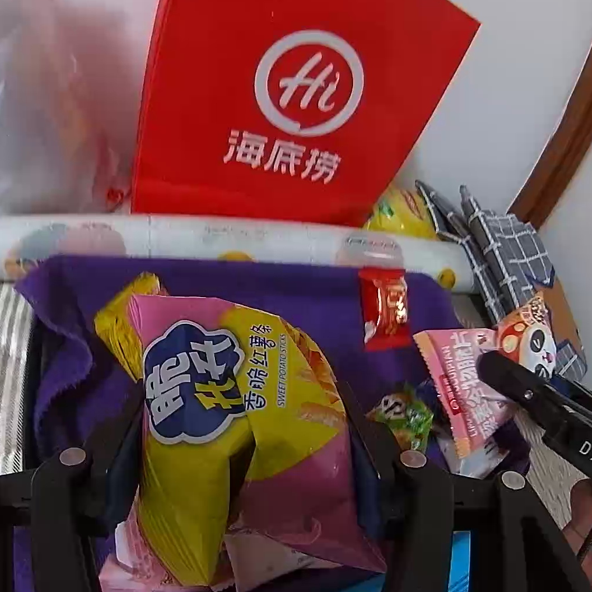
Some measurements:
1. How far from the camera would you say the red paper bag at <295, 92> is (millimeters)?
Depth: 226 mm.
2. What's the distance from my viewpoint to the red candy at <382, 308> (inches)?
The camera is 10.8 in from the red candy at <382, 308>.
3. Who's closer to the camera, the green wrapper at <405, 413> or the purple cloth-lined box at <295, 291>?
The green wrapper, I think.
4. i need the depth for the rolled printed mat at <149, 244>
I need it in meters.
That's 0.226 m.
